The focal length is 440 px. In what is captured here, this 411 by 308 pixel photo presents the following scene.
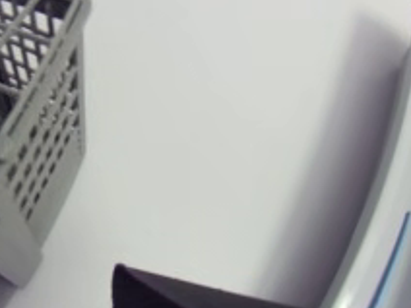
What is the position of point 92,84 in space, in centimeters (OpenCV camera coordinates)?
(-6.6, -4.1, 25.1)

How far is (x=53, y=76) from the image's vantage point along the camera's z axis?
12.1 centimetres

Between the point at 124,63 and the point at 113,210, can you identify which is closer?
the point at 113,210

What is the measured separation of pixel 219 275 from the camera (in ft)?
0.73

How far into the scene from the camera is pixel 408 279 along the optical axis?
24.4cm

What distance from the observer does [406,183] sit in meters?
0.27

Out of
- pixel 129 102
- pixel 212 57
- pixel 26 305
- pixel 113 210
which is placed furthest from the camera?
pixel 212 57

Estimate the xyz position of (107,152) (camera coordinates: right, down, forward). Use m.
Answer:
(-0.053, -0.001, 0.236)

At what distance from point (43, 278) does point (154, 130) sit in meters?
0.10

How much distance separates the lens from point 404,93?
0.24 m

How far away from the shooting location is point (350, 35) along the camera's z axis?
31.4 cm

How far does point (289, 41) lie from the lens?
0.975 feet

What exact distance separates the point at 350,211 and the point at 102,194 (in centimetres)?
14.6

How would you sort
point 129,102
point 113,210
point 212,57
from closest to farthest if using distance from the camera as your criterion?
point 113,210 < point 129,102 < point 212,57

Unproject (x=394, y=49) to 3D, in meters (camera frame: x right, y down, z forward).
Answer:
(0.155, -0.079, 0.321)

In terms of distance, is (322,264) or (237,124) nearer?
(322,264)

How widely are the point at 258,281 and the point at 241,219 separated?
3.4cm

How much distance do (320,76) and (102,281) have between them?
19.2 centimetres

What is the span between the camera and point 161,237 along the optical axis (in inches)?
8.81

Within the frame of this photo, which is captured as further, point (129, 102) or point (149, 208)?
point (129, 102)

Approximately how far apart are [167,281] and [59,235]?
0.415ft

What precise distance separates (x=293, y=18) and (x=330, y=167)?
0.369ft

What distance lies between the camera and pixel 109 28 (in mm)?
271
